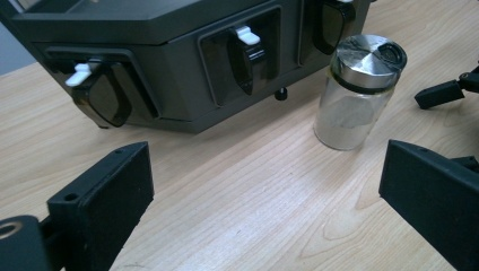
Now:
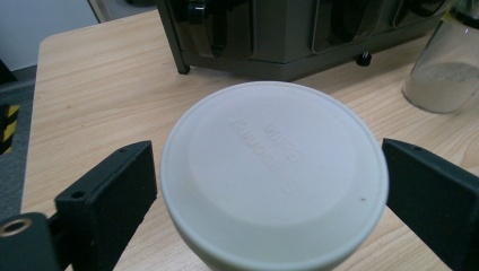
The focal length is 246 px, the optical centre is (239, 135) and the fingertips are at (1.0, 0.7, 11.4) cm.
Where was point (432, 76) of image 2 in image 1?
[333, 117]
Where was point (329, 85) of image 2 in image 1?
[246, 127]
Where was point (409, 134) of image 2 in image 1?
[315, 177]
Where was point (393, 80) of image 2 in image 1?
[307, 115]
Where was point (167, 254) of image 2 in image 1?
out of view
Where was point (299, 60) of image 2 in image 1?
[207, 114]
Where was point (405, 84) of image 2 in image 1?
[315, 120]
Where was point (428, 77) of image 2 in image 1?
[330, 118]
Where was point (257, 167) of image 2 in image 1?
out of view
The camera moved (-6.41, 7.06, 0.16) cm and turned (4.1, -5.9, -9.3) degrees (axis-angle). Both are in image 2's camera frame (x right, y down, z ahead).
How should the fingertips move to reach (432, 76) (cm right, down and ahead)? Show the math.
Match in image 1: (333, 117)
Lens distortion: small
With the camera's turn undone = (333, 117) rotated by (-4.1, 5.9, 9.3) degrees = (364, 152)
Parallax in y = 152 - 76 = 76 px
Pixels from centre = 152 - 135 = 17 px
Depth = (focal length * move down - pixels from centre * move ahead) / parallax = (246 * 7.06 - 17 * 0.16) / 76 = (1736.76 - 2.72) / 76 = 1734.04 / 76 = 22.8 cm
Right of the camera: about 18.0 cm
Down from the camera: about -5.6 cm
Offset = (right, down, depth) - fingertips = (18.0, -5.6, 22.8) - (1.0, 0.7, 11.4) = (17.0, -6.3, 11.4) cm
Between the fingers? no
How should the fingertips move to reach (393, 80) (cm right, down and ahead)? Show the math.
Match in image 1: (307, 115)
Lens distortion: small
With the camera's turn undone = (307, 115) rotated by (-4.1, 5.9, 9.3) degrees = (336, 146)
Parallax in y = 146 - 80 = 66 px
Pixels from centre = 146 - 135 = 11 px
Depth = (focal length * move down - pixels from centre * move ahead) / parallax = (246 * 7.06 - 11 * 0.16) / 66 = (1736.76 - 1.76) / 66 = 1735 / 66 = 26.3 cm
Right of the camera: about 16.6 cm
Down from the camera: about -6.0 cm
Offset = (right, down, depth) - fingertips = (16.6, -6.0, 26.3) - (1.0, 0.7, 11.4) = (15.6, -6.7, 14.9) cm
Between the fingers? no
